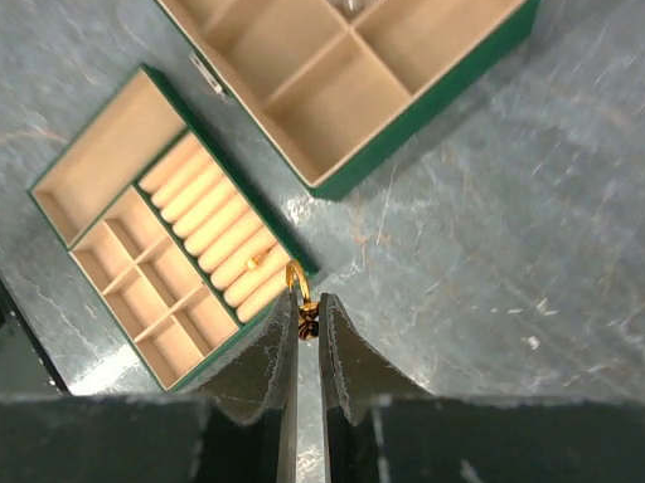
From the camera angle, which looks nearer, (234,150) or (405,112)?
(405,112)

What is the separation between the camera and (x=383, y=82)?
13.57 inches

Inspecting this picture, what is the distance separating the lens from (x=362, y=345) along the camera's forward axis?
0.335 ft

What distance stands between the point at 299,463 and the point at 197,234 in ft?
0.630

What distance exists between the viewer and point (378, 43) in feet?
1.128

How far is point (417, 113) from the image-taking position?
0.307 m

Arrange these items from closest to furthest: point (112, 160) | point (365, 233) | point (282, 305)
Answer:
point (282, 305) → point (365, 233) → point (112, 160)

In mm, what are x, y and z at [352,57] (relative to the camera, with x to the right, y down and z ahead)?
(21, -130, 347)

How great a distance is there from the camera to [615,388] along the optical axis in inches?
12.35

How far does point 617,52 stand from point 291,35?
218 millimetres

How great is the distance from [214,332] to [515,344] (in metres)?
0.221

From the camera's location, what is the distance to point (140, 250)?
0.407 meters

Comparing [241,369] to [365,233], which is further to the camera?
[365,233]

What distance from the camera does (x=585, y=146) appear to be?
0.314 m

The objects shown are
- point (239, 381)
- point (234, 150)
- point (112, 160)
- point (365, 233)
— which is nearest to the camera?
point (239, 381)

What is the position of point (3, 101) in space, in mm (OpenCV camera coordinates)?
(-300, -132, 454)

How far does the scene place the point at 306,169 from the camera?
0.331 metres

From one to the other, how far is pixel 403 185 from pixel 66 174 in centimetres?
29.0

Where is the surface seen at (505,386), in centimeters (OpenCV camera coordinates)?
(12.3, 9.8, 33.3)

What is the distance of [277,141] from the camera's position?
312 millimetres

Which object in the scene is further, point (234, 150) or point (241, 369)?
point (234, 150)

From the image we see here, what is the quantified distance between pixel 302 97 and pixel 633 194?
0.226m

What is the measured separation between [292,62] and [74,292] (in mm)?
276
